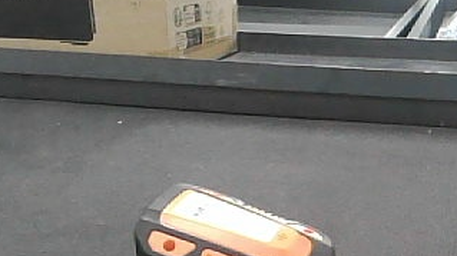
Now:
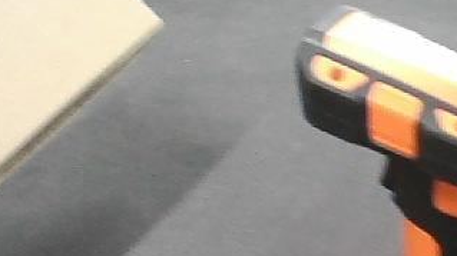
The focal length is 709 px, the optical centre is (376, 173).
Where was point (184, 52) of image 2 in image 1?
[37, 208]
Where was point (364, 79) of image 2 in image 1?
[193, 247]
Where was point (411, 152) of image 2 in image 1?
out of view
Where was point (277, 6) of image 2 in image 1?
[130, 157]
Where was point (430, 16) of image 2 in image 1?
[276, 158]
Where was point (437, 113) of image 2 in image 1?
out of view
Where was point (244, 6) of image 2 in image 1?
[98, 158]
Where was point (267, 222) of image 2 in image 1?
out of view
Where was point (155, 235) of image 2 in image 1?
out of view
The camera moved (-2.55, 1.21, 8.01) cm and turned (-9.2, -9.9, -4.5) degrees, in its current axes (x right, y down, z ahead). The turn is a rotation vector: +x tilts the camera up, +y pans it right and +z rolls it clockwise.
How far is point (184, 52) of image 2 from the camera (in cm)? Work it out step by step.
In image 1: (37, 208)
Lens distortion: small
Without the rotation = (37, 208) rotated by (9.2, 9.9, 4.5) degrees = (178, 74)
Disparity in y = 74 - 52 = 22 px
Pixels from centre = 74 - 173 = -99 px
Depth = (focal length * move down - pixels from centre * move ahead) / disparity = (709 * 1.21 - (-99) * 8.01) / 22 = (857.89 - (-792.99)) / 22 = 1650.88 / 22 = 75.0 cm
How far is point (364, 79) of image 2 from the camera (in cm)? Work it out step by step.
In image 1: (193, 247)
Lens distortion: small
Without the rotation = (193, 247) rotated by (9.2, 9.9, 4.5) degrees = (319, 123)
Disparity in x = 319 - 364 = -45 px
Pixels from centre = 319 - 376 = -57 px
Depth = (focal length * move right - pixels from centre * move ahead) / disparity = (709 * (-2.55) - (-57) * 8.01) / (-45) = (-1807.95 - (-456.57)) / (-45) = -1351.38 / (-45) = 30.0 cm
